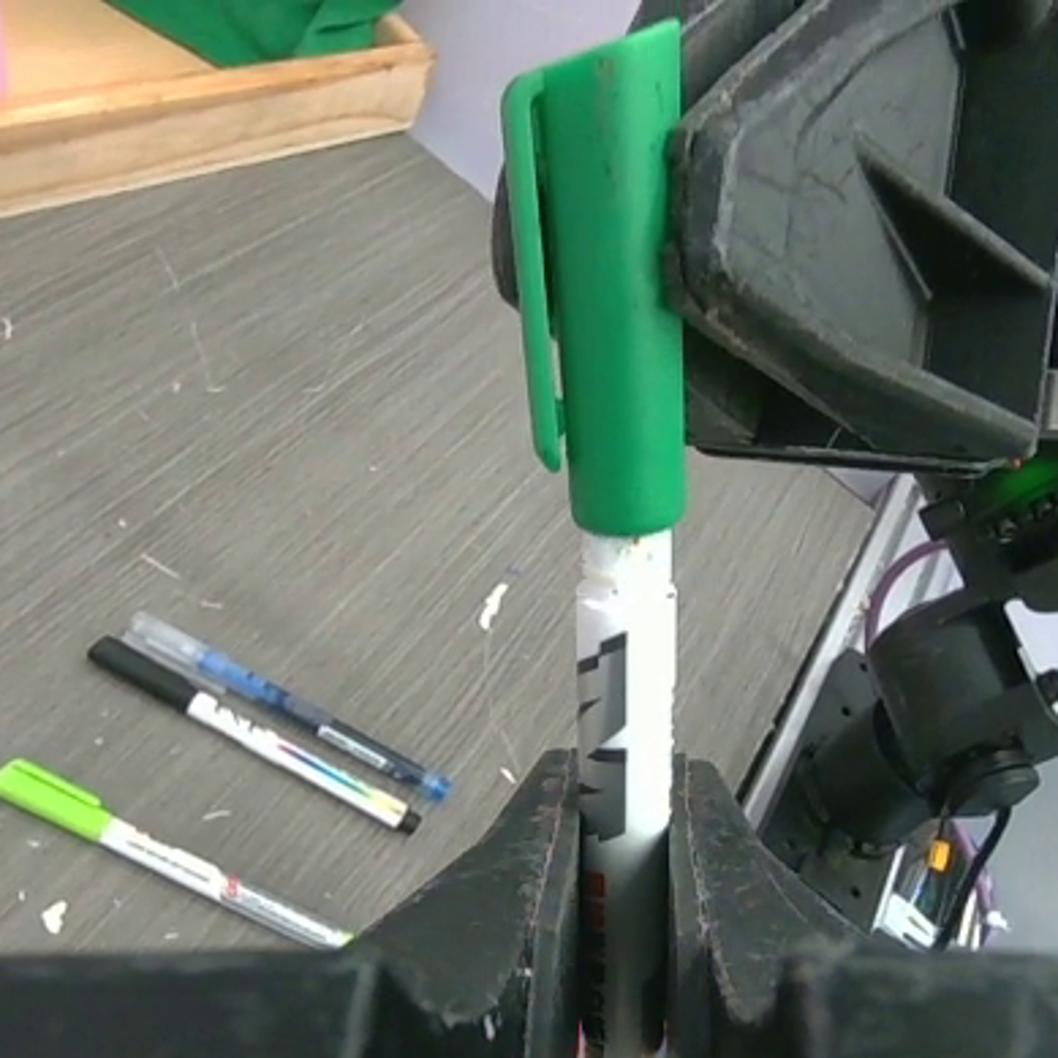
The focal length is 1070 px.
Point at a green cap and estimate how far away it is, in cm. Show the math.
Pixel: (591, 121)
Endpoints: (592, 53), (597, 532)
Size in the image = sqrt((597 - 592)^2 + (532 - 53)^2) = 479 px
True size ≈ 3.9 cm
Distance from the camera = focal length * true size / size in the image = 1070 * 3.9 / 479 = 8.7 cm
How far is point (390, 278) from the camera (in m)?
0.61
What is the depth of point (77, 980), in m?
0.03
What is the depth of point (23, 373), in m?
0.46
